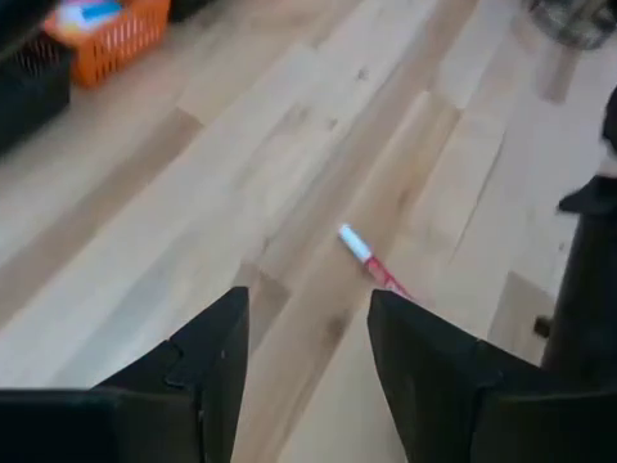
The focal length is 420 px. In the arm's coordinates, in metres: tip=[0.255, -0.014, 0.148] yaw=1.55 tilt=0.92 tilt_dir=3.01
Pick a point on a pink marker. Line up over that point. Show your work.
Pink marker: pixel (383, 278)
Where the gripper would land: (252, 412)
Error right in the image ≈ 0.092 m
Error up in the image ≈ 0.092 m
Image right, in the arm's axes = (cos(yaw), sin(yaw)) = (cos(1.55), sin(1.55)) = (0.021, 1.000)
Image up, in the arm's axes = (-sin(yaw), cos(yaw)) = (-1.000, 0.021)
Move = error right · image right + error up · image up = 0.092 · (0.021, 1.000) + 0.092 · (-1.000, 0.021) = (-0.090, 0.094) m
Goal = tip + move = (0.255, -0.014) + (-0.090, 0.094) = (0.165, 0.080) m
Length of the move = √((-0.090)² + 0.094²) = 0.130 m
Lined up to begin with (within 0.02 m)? 0.130 ≥ 0.02, so no
